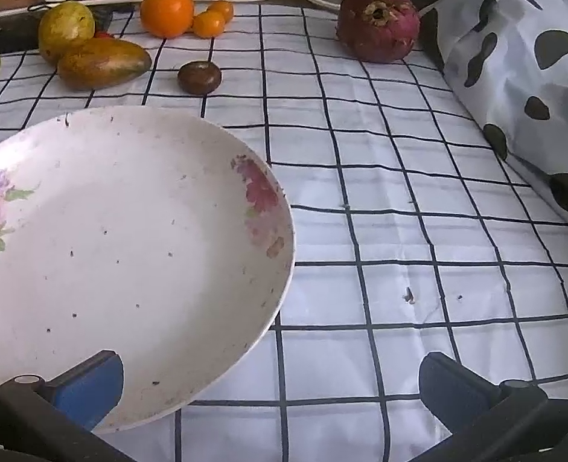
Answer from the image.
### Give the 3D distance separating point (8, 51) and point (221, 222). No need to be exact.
around 33 centimetres

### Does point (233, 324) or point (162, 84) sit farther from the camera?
point (162, 84)

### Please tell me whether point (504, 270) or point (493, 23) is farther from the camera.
point (493, 23)

